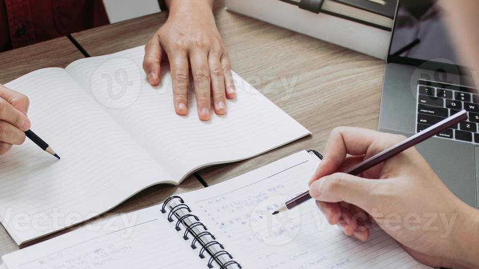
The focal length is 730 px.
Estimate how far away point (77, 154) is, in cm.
58.9
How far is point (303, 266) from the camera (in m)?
0.507
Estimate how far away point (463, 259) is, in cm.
49.8
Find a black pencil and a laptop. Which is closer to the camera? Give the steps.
Black pencil: pixel (388, 154), depth ≈ 52.3 cm
Laptop: pixel (447, 94), depth ≈ 64.4 cm
Depths: 52.3 < 64.4
Closer to the camera: black pencil
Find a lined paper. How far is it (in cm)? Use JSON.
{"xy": [112, 144], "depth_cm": 59.3}
